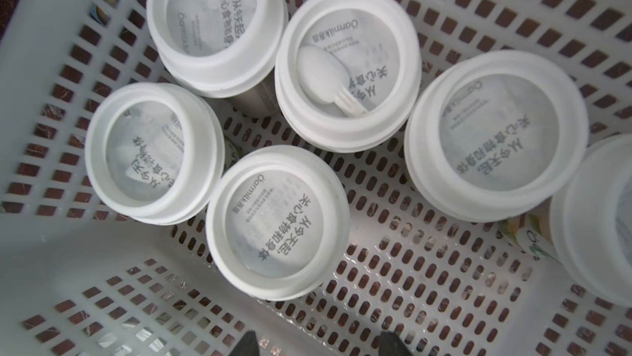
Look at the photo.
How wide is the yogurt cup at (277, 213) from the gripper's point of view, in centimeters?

6.7 centimeters

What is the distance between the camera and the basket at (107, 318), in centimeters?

14.8 centimeters

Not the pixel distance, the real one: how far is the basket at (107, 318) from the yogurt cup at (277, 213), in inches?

4.7 inches

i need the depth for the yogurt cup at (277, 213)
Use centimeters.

12.8 centimeters

